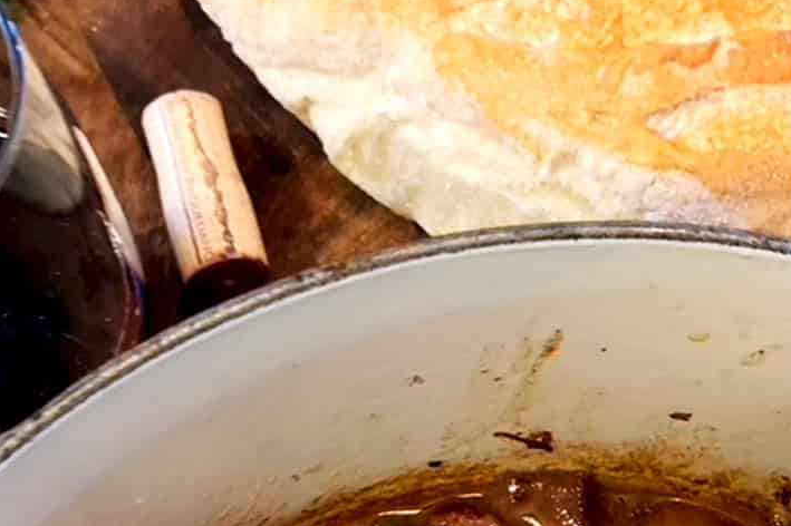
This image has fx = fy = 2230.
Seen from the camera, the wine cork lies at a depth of 0.463m.
